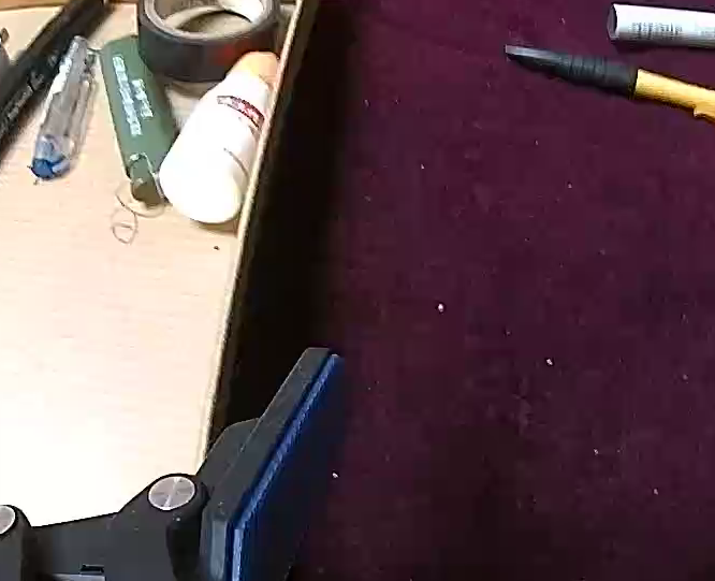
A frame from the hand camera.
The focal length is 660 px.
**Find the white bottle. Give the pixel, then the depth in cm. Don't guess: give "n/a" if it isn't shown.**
220,142, 19.1 cm

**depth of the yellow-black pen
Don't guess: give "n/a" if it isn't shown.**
The yellow-black pen sits about 21.9 cm away.

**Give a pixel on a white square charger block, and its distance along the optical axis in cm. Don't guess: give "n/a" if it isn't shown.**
n/a

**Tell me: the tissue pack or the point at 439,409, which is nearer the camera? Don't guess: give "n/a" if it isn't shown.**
n/a

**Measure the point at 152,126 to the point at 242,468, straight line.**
Around 15.6 cm, point to point.

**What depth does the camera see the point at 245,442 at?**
Approximately 9.6 cm.

